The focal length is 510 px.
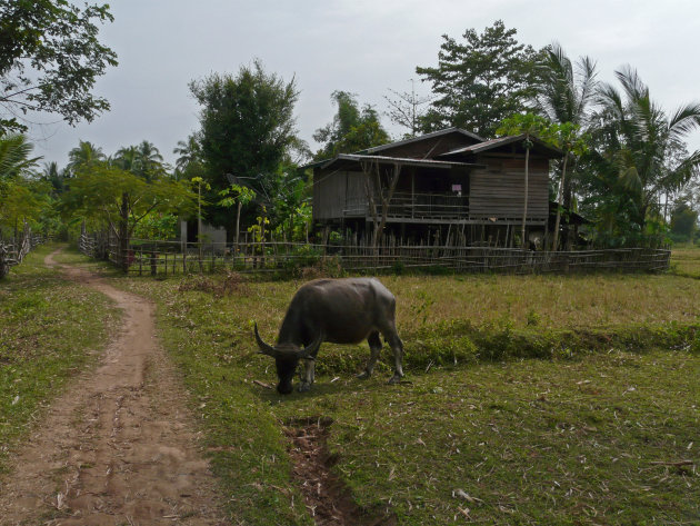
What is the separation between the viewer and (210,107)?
98.4 feet

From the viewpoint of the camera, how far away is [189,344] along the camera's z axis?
340 inches

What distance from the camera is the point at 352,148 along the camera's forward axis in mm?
32469

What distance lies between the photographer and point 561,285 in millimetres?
16672

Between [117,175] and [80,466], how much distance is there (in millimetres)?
15529

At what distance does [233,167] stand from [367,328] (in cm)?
2451

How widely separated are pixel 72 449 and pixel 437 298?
9573mm

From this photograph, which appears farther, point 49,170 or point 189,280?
point 49,170

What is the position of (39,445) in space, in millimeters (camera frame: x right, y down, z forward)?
(-2916, 1711, 4754)

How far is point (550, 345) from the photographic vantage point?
337 inches

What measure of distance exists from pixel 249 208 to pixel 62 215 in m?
12.1

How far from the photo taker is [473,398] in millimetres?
6133

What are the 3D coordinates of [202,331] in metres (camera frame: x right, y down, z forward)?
(-2.73, 1.28, 9.40)

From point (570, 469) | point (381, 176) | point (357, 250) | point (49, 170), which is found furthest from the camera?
point (49, 170)

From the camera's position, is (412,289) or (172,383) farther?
(412,289)

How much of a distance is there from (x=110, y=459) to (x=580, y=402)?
16.6 ft

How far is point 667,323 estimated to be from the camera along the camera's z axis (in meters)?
10.3

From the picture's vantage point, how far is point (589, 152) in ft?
86.4

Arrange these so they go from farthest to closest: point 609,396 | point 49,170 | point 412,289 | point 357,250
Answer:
1. point 49,170
2. point 357,250
3. point 412,289
4. point 609,396

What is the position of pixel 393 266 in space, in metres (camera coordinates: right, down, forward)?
(1.67, 0.13, 19.31)

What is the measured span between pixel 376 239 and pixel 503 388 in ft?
42.8

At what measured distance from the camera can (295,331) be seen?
665cm

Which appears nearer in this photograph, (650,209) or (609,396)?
(609,396)
